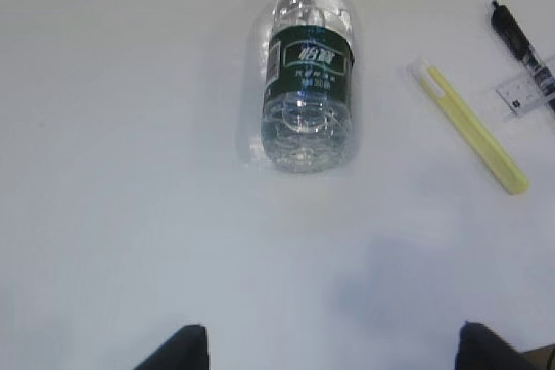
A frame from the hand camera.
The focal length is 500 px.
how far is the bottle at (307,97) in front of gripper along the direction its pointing Approximately 22.5 cm.
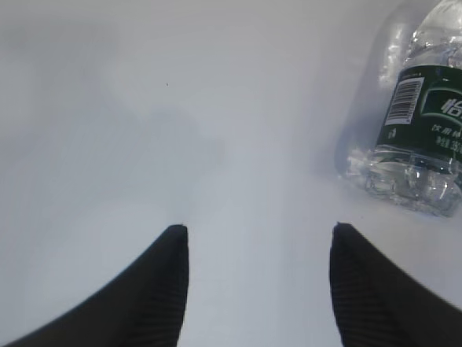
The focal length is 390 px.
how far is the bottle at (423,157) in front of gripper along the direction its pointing Approximately 11.1 cm.
